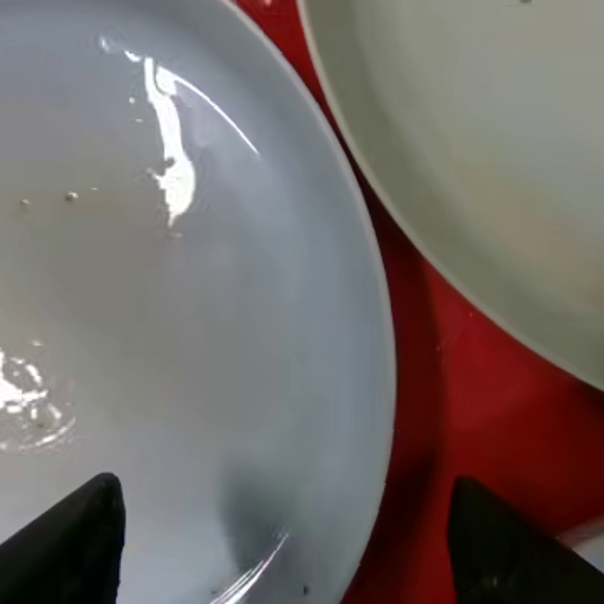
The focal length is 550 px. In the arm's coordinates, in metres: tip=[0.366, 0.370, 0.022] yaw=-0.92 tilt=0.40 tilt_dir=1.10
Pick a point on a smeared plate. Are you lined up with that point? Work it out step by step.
Smeared plate: at (57, 252)
Spot straight below the gripper: (304, 455)
Error right in the image ≈ -0.058 m
Error up in the image ≈ 0.043 m
Image right, in the arm's axes = (cos(yaw), sin(yaw)) = (cos(-0.92), sin(-0.92)) = (0.606, -0.796)
Image up, in the arm's axes = (-sin(yaw), cos(yaw)) = (0.796, 0.606)
Move = error right × image right + error up × image up = -0.058 × (0.606, -0.796) + 0.043 × (0.796, 0.606) = (-0.001, 0.072) m
New position = tip + move = (0.366, 0.370) + (-0.001, 0.072) = (0.365, 0.442) m
Distance to move = √((-0.001)² + 0.072²) = 0.072 m
Lined up (within 0.02 m)? 0.072 ≥ 0.02, so no
